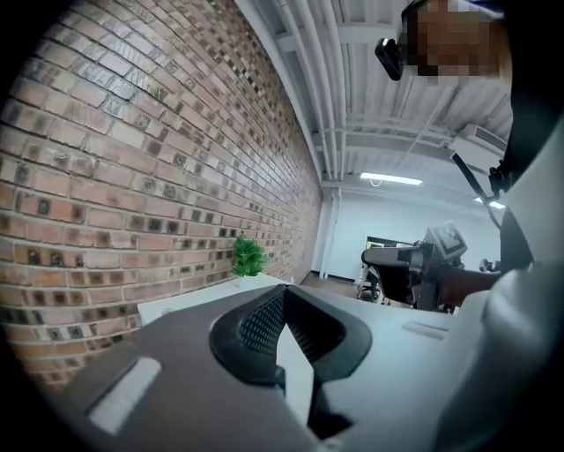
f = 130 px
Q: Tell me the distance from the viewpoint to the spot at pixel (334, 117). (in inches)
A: 54.5 inches
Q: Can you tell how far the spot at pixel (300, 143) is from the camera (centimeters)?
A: 146.2 centimeters
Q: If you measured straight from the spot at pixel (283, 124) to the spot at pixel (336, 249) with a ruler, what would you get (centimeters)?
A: 322.5 centimeters
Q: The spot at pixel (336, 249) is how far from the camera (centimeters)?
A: 342.9 centimeters
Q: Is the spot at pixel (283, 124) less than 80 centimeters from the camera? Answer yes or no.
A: no
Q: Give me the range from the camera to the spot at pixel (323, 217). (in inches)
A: 143.1 inches
